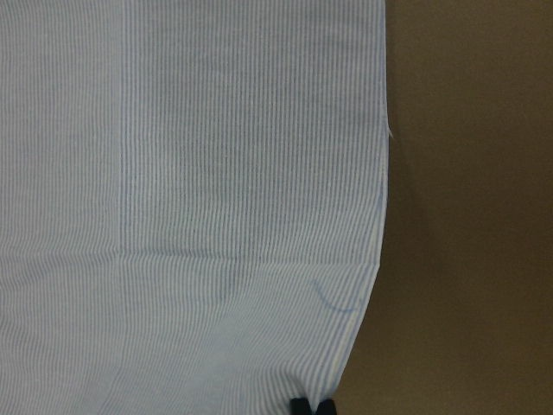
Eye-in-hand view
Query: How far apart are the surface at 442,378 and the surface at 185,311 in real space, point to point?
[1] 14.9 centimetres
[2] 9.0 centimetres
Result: 1
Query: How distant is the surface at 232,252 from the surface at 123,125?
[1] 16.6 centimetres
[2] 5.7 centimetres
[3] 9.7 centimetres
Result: 3
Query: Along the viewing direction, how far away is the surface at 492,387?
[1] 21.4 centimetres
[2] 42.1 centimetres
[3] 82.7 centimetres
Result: 1
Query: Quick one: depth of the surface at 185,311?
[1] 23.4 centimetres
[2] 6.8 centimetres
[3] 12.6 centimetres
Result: 1
